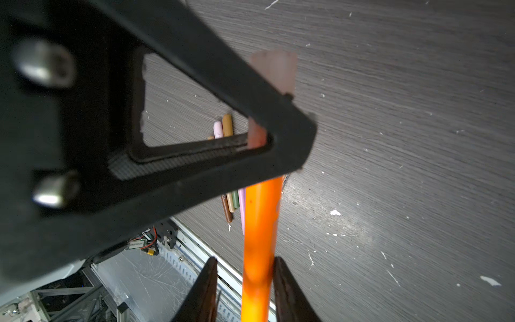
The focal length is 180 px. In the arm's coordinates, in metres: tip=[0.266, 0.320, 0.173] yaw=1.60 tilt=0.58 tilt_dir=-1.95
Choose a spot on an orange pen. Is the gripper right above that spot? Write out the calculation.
Orange pen: pixel (256, 245)
Where the gripper would land: (250, 265)
Offset right in the image: about 0.010 m
Offset up in the image: about 0.023 m
Image right, in the arm's axes = (cos(yaw), sin(yaw)) = (cos(1.60), sin(1.60)) = (-0.029, 1.000)
Image up, in the arm's axes = (-sin(yaw), cos(yaw)) = (-1.000, -0.029)
Move = offset right * image right + offset up * image up = 0.010 * (-0.029, 1.000) + 0.023 * (-1.000, -0.029) = (-0.023, 0.009) m
New position = tip + move = (0.266, 0.320) + (-0.023, 0.009) = (0.243, 0.329) m
Length of the move = sqrt((-0.023)^2 + 0.009^2) = 0.025 m
Lined up (within 0.02 m)? 0.025 >= 0.02, so no
